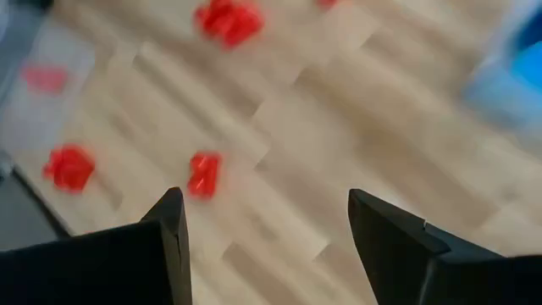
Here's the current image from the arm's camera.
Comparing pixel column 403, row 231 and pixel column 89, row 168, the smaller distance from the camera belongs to pixel column 403, row 231.
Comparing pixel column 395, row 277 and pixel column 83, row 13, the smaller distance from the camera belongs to pixel column 395, row 277.
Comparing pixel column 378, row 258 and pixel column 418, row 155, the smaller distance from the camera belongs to pixel column 378, row 258.
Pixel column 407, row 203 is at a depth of 13 inches.
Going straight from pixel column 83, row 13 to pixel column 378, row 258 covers 24 inches.
